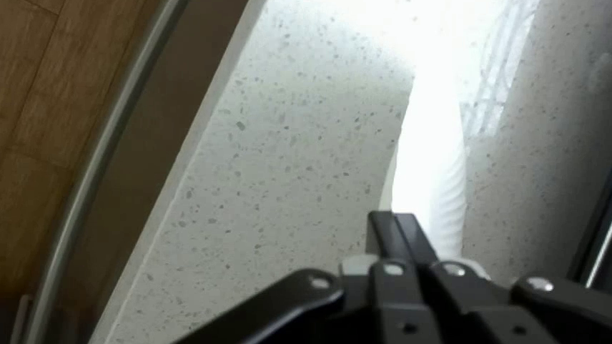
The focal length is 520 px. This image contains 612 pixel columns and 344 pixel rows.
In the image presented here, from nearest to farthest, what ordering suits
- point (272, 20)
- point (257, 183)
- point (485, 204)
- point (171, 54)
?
point (272, 20), point (257, 183), point (171, 54), point (485, 204)

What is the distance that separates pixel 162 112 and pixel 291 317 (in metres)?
0.239

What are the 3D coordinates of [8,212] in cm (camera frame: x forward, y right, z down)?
(104.2, -59.8, 8.2)

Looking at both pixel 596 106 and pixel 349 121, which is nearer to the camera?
pixel 349 121

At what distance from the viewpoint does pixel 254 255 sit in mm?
313

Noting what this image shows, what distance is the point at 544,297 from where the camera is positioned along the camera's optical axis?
0.377 ft

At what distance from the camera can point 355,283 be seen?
129 millimetres

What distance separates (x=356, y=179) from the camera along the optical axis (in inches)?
12.69

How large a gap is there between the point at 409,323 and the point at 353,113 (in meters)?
0.220

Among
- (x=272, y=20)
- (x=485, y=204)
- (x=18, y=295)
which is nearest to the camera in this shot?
(x=272, y=20)

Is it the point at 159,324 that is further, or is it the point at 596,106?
the point at 596,106

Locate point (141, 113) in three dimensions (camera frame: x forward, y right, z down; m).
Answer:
(0.332, -0.105, -0.037)

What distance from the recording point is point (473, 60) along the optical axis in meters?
0.327

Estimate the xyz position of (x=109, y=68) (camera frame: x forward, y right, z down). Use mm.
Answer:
(1030, -385, -203)

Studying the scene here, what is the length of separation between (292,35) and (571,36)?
19.2 centimetres

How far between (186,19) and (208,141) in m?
0.091

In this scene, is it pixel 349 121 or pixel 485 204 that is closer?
pixel 349 121

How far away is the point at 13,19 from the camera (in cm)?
95.6

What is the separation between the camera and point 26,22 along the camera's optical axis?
0.964m

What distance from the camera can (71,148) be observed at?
3.435ft

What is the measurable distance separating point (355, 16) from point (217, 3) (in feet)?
0.263

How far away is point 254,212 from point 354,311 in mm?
188

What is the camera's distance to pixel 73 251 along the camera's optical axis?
0.347m
